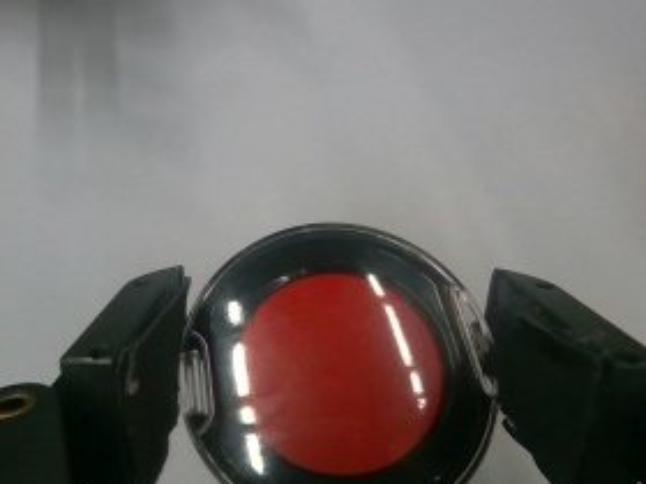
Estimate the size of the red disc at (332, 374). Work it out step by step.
Actual size: about 3.2 cm
Opposite edges: (236, 374), (441, 374)
Size in pixels = 441 - 236 = 205 px
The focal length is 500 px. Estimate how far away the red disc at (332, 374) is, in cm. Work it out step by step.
Distance = focal length * actual size / size in pixels = 500 * 3.2 / 205 = 7.8 cm
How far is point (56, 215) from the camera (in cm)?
21.3
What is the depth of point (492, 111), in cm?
25.1
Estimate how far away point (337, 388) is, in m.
0.077
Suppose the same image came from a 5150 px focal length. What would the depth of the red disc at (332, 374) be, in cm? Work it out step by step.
Distance = focal length * actual size / size in pixels = 5150 * 3.2 / 205 = 80.4 cm
